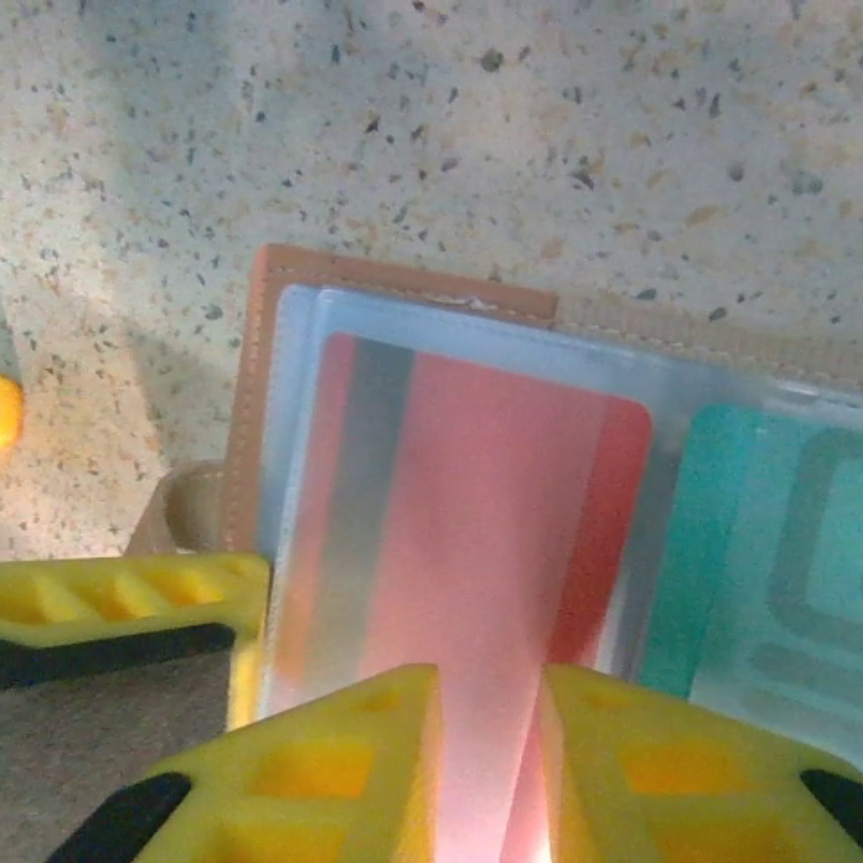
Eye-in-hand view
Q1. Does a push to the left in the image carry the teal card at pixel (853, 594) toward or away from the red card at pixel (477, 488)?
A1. toward

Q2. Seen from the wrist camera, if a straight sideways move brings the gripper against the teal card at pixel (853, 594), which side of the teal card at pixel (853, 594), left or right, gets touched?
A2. left

